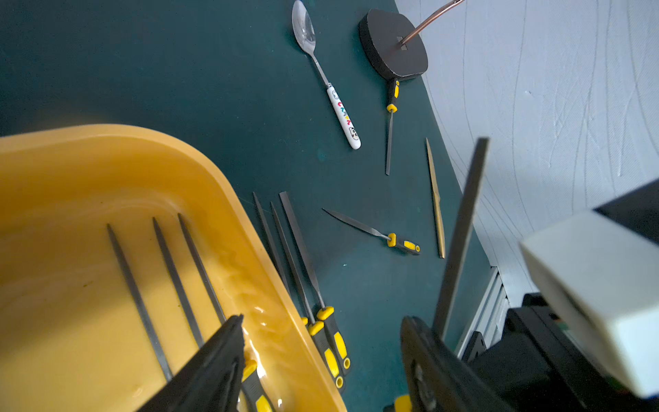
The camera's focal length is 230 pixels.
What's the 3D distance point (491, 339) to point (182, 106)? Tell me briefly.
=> Roughly 23.4 in in a straight line.
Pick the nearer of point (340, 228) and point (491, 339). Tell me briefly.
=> Should be point (340, 228).
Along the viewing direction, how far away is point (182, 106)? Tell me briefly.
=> Maybe 7.5 in.
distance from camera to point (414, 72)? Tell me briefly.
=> Roughly 17.1 in.
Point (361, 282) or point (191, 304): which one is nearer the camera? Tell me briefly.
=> Point (191, 304) is closer.
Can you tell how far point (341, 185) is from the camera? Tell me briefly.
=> Looks like 11.2 in.
